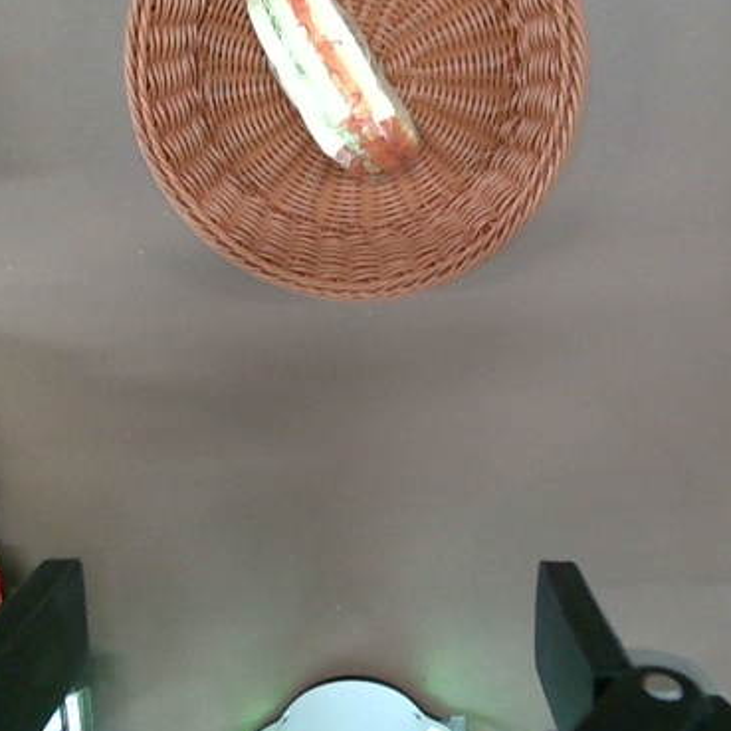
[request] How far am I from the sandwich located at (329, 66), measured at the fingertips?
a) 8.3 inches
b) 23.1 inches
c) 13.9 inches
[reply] c)
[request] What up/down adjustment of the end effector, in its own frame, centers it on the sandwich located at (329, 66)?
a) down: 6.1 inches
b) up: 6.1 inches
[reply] b)
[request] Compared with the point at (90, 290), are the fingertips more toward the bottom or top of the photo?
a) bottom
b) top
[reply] a)
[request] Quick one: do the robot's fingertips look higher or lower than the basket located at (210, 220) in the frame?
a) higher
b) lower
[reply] b)
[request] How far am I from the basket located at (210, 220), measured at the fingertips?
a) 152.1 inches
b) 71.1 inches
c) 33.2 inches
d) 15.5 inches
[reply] d)
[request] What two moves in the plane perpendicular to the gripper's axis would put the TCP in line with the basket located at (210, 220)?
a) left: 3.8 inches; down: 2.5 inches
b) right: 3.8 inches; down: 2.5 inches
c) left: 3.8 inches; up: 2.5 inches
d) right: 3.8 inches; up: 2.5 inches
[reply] c)
